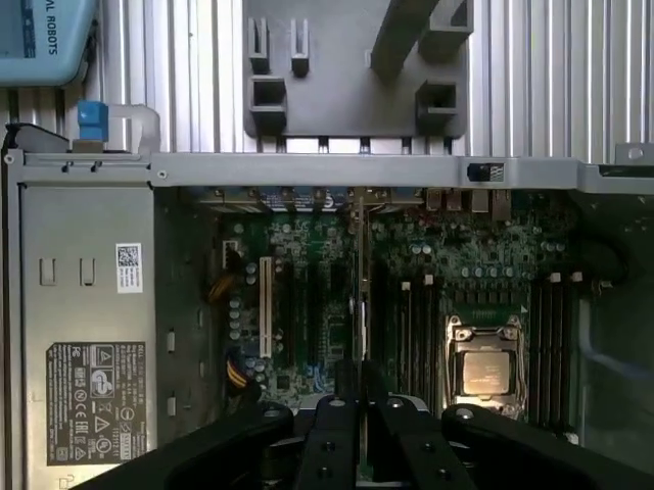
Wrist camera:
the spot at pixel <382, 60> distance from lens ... 354 mm.
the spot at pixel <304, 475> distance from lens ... 74 mm.
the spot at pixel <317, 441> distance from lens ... 87 mm.
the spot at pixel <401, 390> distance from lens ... 362 mm.
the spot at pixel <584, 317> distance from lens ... 369 mm.
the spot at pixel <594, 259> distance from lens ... 353 mm.
